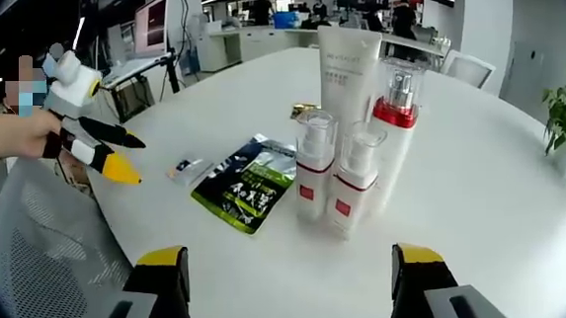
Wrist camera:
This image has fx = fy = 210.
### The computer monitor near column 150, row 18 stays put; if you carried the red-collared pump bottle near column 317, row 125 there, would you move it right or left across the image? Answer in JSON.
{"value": "left"}

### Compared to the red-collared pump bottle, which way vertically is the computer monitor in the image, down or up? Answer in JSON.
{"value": "up"}

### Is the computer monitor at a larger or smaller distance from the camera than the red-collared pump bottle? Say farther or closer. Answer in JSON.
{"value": "farther"}

